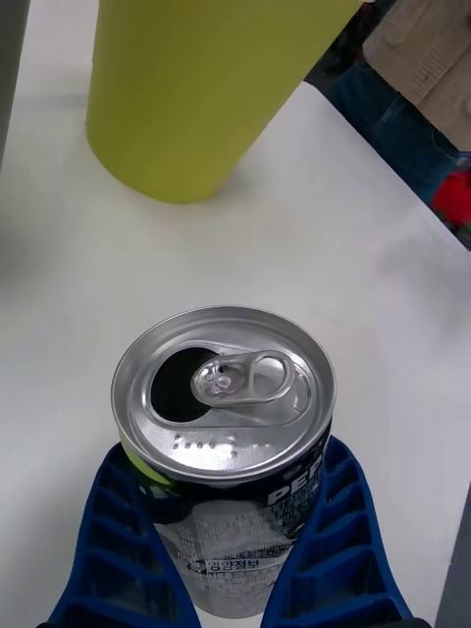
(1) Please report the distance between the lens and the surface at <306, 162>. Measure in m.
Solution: ~0.591 m.
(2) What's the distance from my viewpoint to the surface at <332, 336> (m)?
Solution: ~0.421 m.
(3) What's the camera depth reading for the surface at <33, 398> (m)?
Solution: ~0.250 m.
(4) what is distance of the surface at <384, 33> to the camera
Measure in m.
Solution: ~0.690 m.
